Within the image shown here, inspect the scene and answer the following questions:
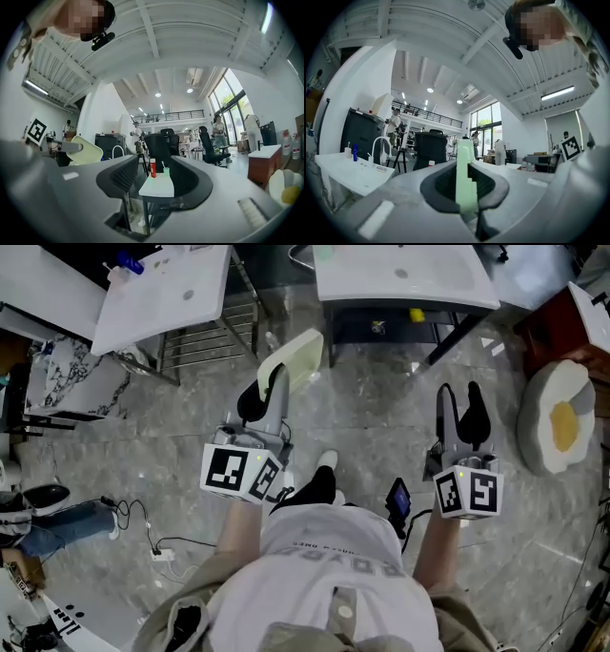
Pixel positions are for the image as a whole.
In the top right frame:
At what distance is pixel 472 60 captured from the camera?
114.9cm

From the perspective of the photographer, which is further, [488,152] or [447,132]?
[447,132]

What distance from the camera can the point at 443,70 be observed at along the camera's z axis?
4.04 meters

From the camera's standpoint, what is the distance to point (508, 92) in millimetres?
1817

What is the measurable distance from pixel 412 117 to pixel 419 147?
4966 millimetres

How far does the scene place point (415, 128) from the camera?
512.8 centimetres

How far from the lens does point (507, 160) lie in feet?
4.72

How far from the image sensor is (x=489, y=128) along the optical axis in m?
4.65

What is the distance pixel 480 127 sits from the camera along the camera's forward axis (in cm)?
540.4

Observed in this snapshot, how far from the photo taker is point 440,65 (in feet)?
12.68

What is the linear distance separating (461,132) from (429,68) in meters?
5.87

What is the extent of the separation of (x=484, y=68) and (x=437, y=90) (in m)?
5.54

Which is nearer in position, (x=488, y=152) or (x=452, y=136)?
(x=488, y=152)

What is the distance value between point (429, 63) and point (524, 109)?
5.91m

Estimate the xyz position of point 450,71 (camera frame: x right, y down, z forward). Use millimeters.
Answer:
(-642, -3456, 4097)

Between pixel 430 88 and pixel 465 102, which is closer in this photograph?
pixel 430 88

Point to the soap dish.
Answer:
(465, 173)

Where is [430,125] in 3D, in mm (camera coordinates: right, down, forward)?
(-2326, 175, 5448)
